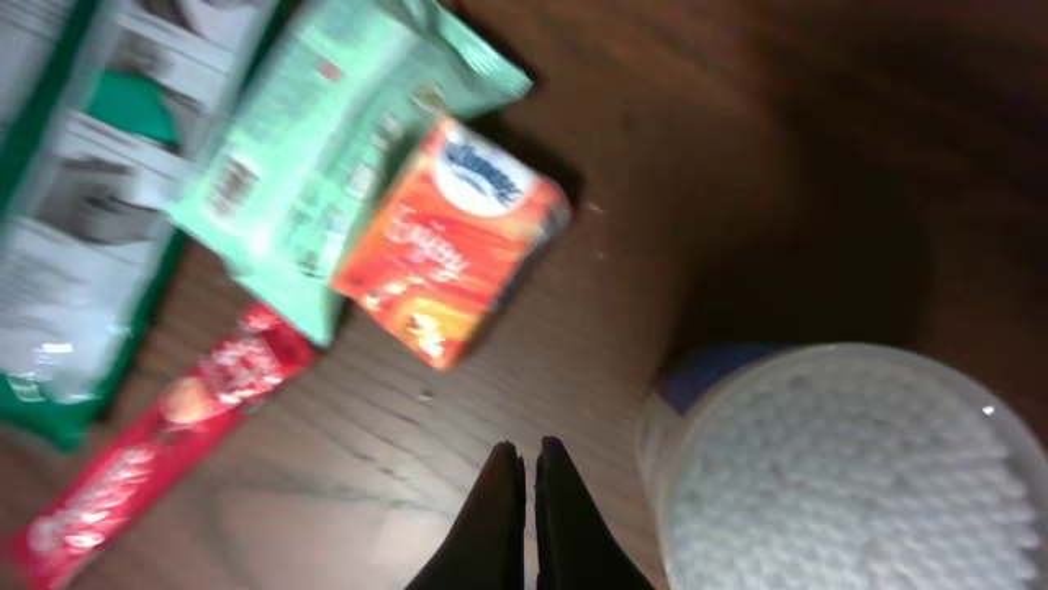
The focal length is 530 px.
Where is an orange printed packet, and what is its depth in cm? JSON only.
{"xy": [475, 210], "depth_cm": 17.7}
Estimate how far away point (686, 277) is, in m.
0.197
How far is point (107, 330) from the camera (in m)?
0.213
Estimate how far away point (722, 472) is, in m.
0.110
